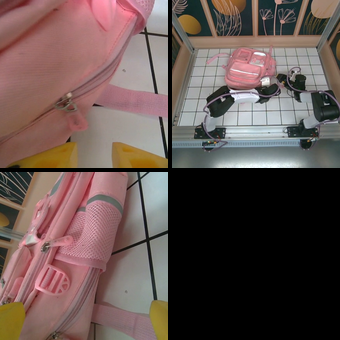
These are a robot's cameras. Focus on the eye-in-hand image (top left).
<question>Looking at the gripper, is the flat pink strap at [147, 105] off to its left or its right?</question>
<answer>From what I can see, right.</answer>
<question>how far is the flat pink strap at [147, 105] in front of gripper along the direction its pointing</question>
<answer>Something like 77 mm.</answer>
